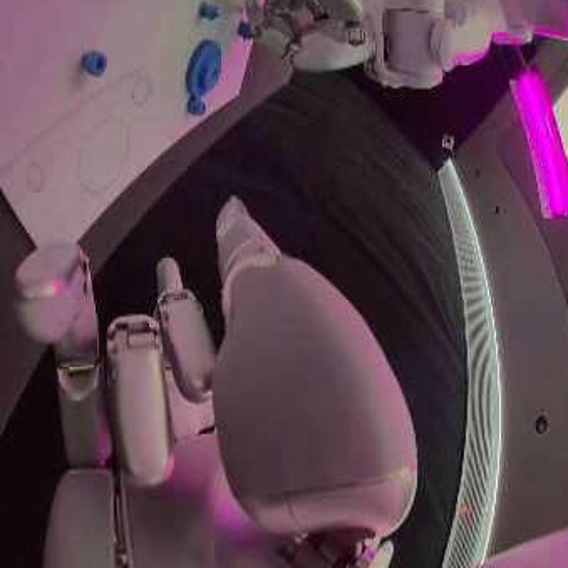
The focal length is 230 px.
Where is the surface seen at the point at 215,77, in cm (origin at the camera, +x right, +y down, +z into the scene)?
(-7.6, -21.2, 23.3)

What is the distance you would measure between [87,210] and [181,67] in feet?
0.534

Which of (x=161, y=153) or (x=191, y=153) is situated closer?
(x=161, y=153)

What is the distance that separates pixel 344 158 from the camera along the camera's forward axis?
135.1 cm

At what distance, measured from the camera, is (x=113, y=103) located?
13.0 cm

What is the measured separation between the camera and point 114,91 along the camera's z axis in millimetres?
125

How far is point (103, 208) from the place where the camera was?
18.5 centimetres

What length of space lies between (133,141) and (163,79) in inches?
2.45

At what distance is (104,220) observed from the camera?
20.4 cm

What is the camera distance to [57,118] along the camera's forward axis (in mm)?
84

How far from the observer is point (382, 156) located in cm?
160.8

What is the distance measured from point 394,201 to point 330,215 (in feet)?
2.022

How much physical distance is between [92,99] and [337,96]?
7.183 ft

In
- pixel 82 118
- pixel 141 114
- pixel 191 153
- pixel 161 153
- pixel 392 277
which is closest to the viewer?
pixel 82 118

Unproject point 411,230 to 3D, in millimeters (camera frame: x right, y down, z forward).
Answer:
(826, -276, 1346)

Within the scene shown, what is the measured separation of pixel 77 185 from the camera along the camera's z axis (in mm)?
134

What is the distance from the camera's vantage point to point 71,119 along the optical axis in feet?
0.317

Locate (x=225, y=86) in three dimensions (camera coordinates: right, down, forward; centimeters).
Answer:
(-8.3, -26.3, 31.1)

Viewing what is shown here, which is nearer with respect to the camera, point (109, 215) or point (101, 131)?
point (101, 131)

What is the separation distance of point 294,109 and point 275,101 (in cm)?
13.1

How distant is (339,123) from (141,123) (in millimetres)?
1699

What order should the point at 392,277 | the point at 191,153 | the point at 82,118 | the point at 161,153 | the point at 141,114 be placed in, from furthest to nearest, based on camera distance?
the point at 392,277 → the point at 191,153 → the point at 161,153 → the point at 141,114 → the point at 82,118

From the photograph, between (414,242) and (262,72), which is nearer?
(262,72)
